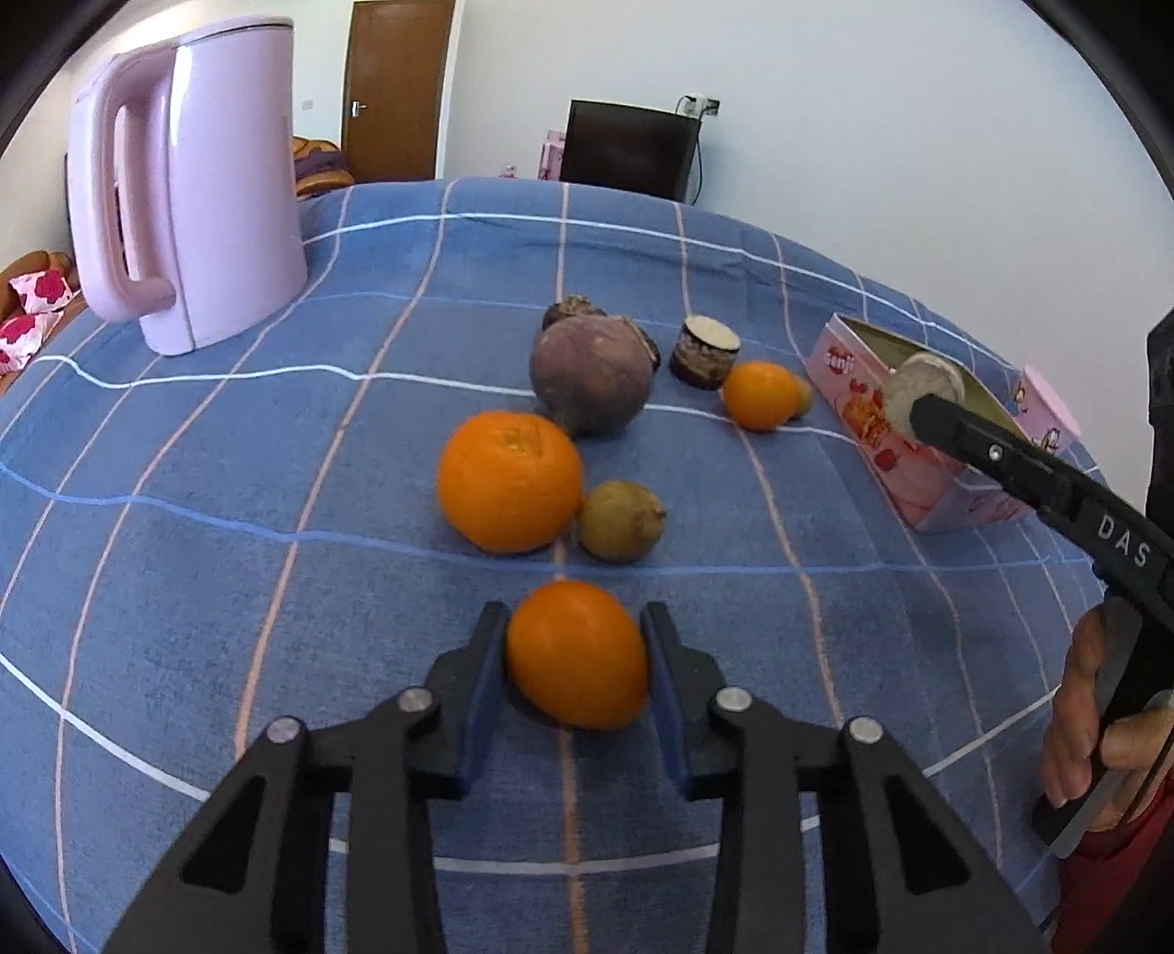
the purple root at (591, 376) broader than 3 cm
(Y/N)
Y
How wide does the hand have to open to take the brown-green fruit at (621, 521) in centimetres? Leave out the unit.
2.6
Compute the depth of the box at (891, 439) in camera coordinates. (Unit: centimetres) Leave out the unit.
20.5
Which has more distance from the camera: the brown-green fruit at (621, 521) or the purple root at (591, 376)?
purple root
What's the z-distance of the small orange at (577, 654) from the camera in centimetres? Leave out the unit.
9.8
